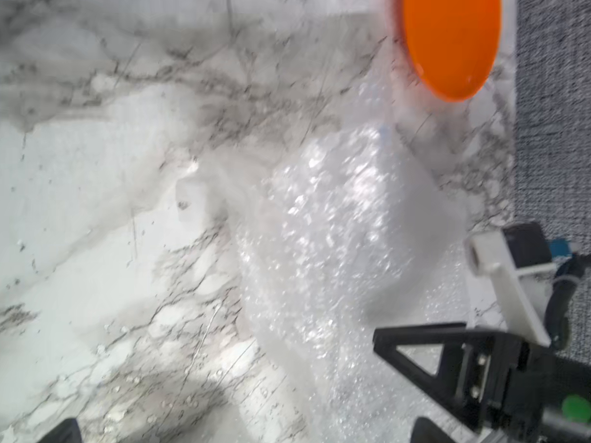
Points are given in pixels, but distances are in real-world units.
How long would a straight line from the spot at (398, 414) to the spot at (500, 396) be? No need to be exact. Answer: 20 cm
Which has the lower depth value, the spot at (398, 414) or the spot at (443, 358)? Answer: the spot at (443, 358)
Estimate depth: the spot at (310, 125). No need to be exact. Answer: 28 cm
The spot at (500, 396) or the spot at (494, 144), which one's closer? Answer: the spot at (500, 396)
